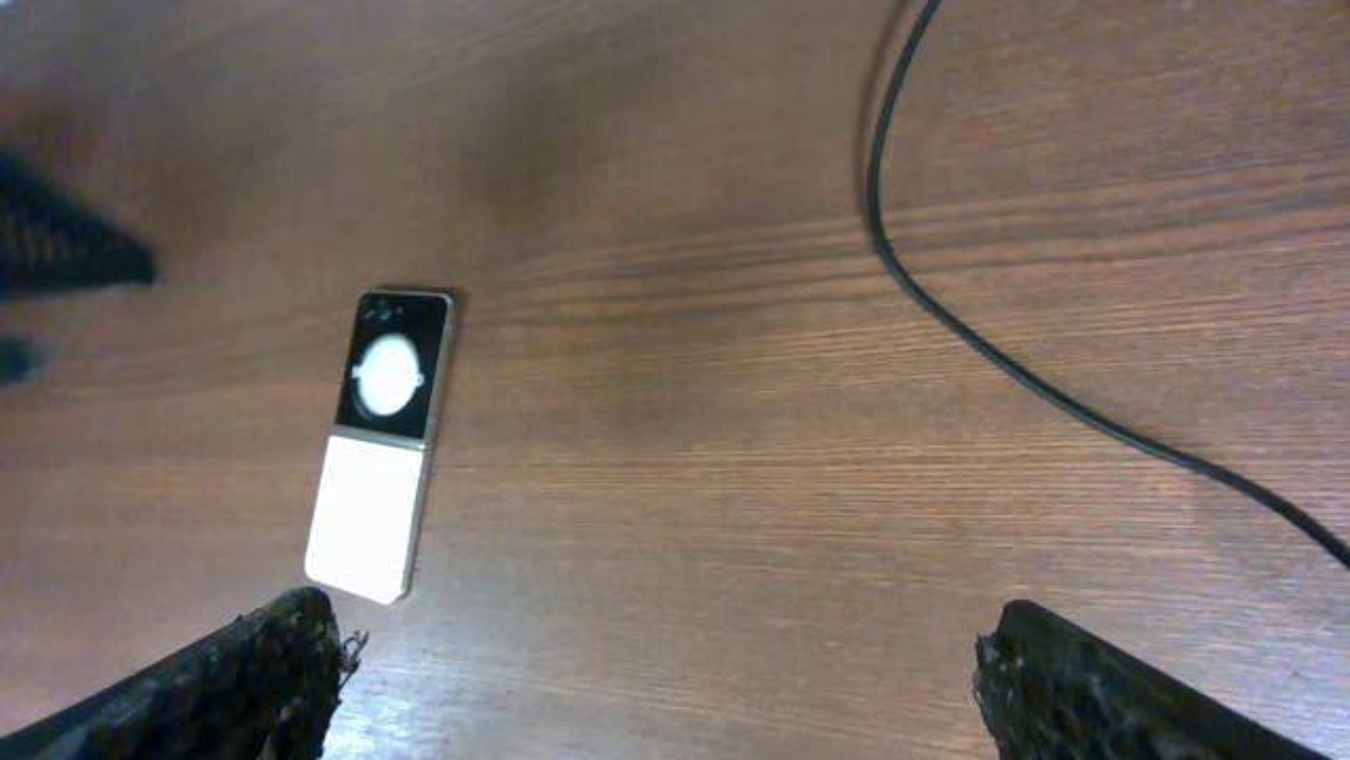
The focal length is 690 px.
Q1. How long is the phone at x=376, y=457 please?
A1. Roughly 169 mm at its longest.

